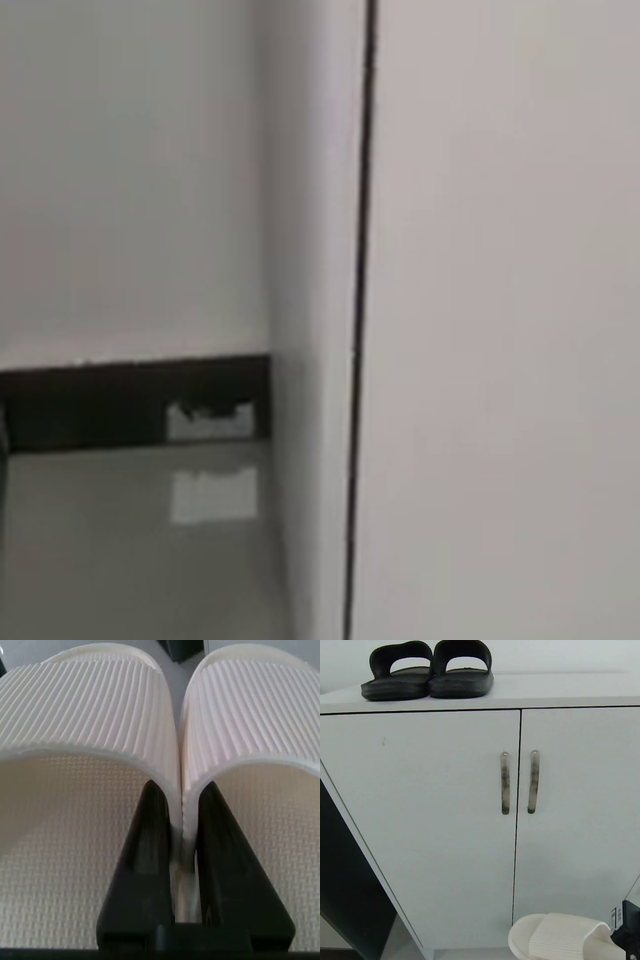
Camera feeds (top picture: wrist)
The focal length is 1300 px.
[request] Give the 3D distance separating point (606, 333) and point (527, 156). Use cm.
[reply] approx. 8.4 centimetres
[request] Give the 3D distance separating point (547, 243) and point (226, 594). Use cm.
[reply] approx. 43.0 centimetres
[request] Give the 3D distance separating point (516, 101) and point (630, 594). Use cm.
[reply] approx. 26.3 centimetres
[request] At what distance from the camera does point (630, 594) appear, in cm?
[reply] approx. 55.2 centimetres
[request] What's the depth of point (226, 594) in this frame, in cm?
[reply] approx. 77.5 centimetres
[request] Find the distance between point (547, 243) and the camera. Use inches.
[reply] approx. 16.2 inches
